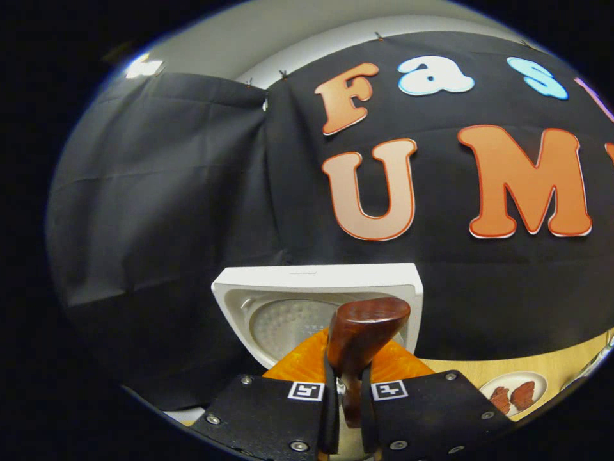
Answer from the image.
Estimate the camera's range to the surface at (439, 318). The distance between the camera and the surface at (439, 318) comes out to 45.6 cm.
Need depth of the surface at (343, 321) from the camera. From where the picture was taken, the surface at (343, 321) is about 7.1 cm away.
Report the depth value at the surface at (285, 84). The surface at (285, 84) has a depth from the camera of 80.5 cm.
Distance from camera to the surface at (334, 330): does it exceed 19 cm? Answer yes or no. no
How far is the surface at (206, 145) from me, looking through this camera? Relative to the camera, the surface at (206, 145) sits at a depth of 74.6 cm.
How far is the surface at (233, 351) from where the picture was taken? The depth of the surface at (233, 351) is 66.7 cm.
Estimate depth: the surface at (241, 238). Relative to the camera, the surface at (241, 238) sits at a depth of 88.0 cm.
